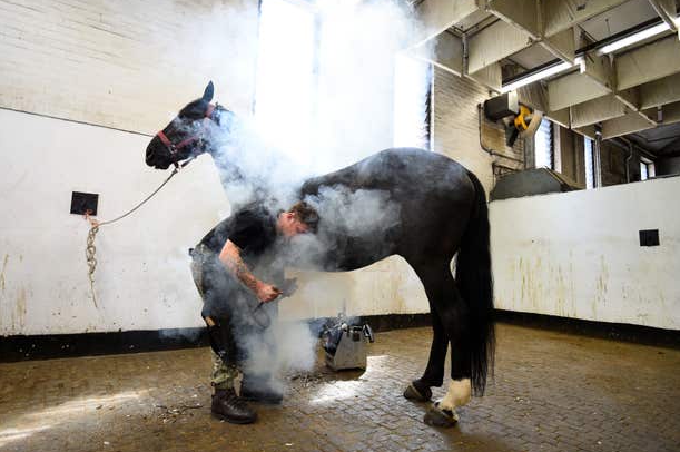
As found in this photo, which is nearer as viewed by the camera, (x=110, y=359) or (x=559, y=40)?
(x=110, y=359)

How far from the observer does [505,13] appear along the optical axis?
3.73m

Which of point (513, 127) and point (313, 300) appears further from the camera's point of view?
point (513, 127)

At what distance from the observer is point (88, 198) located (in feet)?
9.11

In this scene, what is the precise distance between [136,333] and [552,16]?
5435 millimetres

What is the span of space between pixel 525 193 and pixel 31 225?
5730 millimetres

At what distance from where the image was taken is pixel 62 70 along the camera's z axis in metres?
2.78

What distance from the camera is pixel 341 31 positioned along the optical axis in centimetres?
397

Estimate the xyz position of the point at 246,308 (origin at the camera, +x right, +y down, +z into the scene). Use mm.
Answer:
(-454, 402, 1696)

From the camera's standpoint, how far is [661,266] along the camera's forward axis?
3802 millimetres

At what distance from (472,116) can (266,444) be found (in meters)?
5.63

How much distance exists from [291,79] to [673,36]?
5275mm

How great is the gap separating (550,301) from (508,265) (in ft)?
2.36

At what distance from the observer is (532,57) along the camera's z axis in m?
6.02

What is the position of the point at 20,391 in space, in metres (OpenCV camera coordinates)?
(-1.79, 0.93, 1.95)

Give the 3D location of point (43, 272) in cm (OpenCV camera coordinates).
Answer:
(-222, 35, 260)

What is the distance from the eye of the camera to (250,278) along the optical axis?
4.85 ft

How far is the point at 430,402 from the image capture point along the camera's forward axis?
1971 mm

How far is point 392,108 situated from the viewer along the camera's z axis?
4.44 metres

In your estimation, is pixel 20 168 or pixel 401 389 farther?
pixel 20 168

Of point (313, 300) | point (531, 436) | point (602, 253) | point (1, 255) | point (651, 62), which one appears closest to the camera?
point (531, 436)

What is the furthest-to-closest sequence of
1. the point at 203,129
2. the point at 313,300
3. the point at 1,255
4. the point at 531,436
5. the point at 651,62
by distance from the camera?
the point at 651,62 → the point at 313,300 → the point at 1,255 → the point at 203,129 → the point at 531,436

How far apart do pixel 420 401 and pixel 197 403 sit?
1.21m
